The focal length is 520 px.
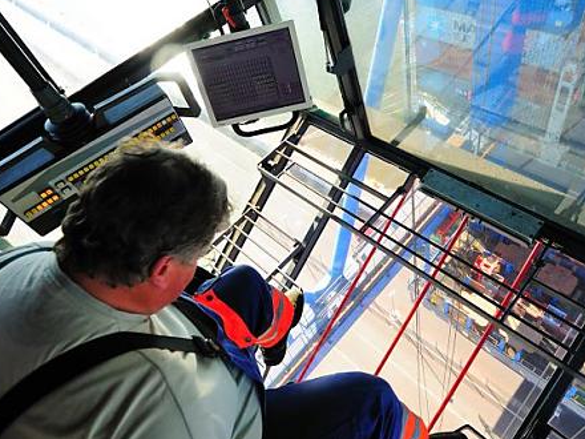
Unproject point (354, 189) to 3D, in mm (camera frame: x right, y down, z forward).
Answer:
(325, -159, 2698)

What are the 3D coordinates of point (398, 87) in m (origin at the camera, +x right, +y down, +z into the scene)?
(0.46, -0.58, 2.23)

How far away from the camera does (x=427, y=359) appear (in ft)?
8.43

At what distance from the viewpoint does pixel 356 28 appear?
211 cm

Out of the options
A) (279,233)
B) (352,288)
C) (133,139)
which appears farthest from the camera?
(279,233)

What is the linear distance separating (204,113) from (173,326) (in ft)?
4.93

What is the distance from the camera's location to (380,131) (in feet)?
7.99

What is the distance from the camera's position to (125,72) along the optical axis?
6.93 feet

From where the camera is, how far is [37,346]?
0.90m

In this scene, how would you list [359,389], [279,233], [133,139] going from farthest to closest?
[279,233], [133,139], [359,389]

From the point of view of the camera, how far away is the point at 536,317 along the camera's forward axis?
6.98 feet

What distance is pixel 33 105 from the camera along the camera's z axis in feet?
6.53

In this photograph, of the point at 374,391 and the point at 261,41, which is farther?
the point at 261,41

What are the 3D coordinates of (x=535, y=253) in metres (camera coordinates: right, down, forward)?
(0.92, 0.13, 1.95)

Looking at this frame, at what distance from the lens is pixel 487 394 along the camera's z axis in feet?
7.97

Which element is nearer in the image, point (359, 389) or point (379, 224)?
point (359, 389)

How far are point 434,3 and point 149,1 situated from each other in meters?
1.15

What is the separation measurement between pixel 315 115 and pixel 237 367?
68.9 inches

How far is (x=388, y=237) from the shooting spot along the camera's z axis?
6.65 feet

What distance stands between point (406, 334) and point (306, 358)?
511mm

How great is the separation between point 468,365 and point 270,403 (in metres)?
0.83

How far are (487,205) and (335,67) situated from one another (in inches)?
33.0

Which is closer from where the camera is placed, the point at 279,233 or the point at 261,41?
the point at 261,41
